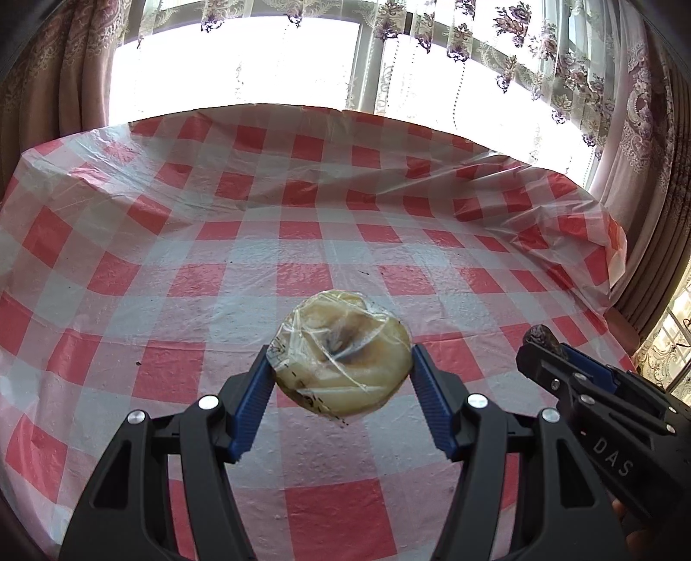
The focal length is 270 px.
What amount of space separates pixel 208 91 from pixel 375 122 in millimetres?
380

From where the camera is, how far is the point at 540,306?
0.298 m

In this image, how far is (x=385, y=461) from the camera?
140 millimetres

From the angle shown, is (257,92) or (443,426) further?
(257,92)

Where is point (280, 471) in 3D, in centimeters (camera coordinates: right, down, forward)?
(-3.8, 11.1, 12.6)

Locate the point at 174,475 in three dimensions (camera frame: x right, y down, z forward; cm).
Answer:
(-10.3, 11.6, 10.5)

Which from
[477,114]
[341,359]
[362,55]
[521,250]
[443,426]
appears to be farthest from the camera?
[477,114]

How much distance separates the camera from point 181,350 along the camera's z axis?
0.179 metres

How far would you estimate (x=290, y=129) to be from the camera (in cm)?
43.7

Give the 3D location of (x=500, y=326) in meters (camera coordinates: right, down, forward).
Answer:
(0.172, 0.046, 0.255)

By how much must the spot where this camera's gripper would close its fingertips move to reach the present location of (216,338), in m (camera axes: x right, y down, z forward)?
(-0.104, 0.009, 0.065)

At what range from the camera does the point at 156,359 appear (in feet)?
0.547

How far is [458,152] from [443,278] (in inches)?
14.93

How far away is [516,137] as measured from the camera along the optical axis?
0.613m

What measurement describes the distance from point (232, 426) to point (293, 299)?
182 millimetres

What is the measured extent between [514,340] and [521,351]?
5.45 inches

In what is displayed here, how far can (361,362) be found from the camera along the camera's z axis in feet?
0.361

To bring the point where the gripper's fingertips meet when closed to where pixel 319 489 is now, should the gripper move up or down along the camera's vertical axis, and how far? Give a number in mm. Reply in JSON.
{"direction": "down", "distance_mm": 85}

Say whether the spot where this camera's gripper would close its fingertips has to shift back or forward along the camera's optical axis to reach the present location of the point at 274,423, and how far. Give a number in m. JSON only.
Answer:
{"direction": "forward", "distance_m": 0.021}

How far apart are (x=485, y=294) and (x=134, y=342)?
381 mm

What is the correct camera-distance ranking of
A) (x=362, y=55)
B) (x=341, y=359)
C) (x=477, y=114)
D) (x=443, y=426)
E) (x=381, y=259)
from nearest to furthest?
(x=443, y=426) → (x=341, y=359) → (x=381, y=259) → (x=362, y=55) → (x=477, y=114)

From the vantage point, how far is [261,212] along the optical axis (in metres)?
0.390

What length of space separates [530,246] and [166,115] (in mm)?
751

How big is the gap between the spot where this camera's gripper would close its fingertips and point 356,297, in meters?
0.029

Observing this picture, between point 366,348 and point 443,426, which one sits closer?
point 443,426

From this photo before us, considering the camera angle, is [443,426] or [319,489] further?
[319,489]

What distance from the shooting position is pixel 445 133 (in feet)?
1.650
